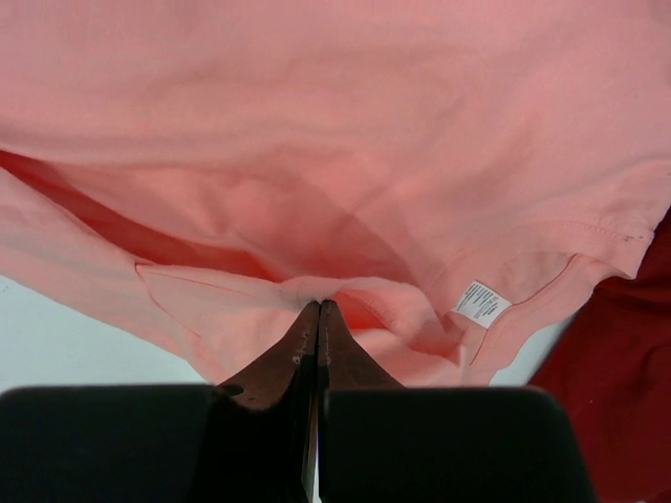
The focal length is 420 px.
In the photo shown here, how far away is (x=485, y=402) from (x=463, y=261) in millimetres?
221

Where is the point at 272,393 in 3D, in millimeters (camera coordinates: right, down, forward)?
(-11, 24, 70)

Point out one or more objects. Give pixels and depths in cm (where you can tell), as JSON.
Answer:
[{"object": "dark red cloth", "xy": [619, 367], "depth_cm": 26.5}, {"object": "pinched cloth", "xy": [320, 288]}, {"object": "white label", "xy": [480, 304], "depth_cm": 26.5}]

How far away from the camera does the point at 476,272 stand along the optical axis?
250mm

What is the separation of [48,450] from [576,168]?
0.244 metres

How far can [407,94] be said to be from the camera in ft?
0.641

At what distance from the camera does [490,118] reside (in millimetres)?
204

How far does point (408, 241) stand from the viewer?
235mm

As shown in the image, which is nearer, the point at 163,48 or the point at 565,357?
the point at 163,48

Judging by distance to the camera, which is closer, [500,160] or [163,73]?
[163,73]

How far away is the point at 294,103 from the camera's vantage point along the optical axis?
0.194m

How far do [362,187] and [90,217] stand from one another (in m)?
0.147

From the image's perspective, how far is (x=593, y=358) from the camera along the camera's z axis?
263 millimetres

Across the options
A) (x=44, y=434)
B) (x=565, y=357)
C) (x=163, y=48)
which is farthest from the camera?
(x=565, y=357)

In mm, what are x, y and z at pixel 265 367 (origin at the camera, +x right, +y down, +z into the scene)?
(-15, 24, 87)

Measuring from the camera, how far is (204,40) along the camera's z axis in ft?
0.582

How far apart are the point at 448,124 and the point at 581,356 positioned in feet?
0.587

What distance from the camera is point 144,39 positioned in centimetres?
17.5
